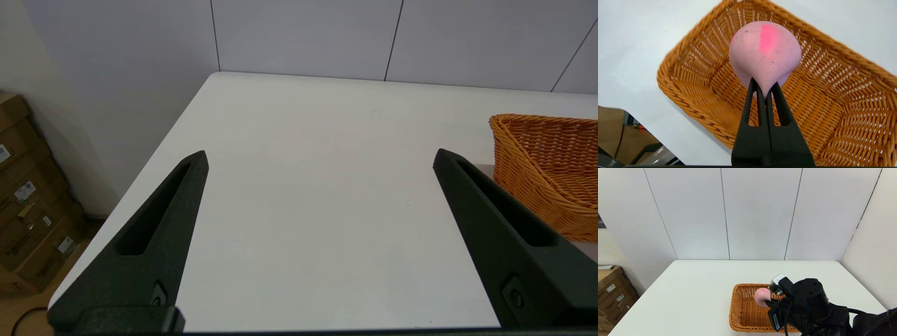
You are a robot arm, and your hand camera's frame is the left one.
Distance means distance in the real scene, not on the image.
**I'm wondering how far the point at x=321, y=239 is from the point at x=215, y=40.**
49.0 centimeters

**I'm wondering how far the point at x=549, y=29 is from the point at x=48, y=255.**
145.6 centimeters

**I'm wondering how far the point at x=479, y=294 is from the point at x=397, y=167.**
19.1 centimeters

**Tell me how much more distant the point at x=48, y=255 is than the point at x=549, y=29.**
38.9 centimeters

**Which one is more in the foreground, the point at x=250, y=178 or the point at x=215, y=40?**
the point at x=250, y=178

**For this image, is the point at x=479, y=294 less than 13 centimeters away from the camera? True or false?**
false

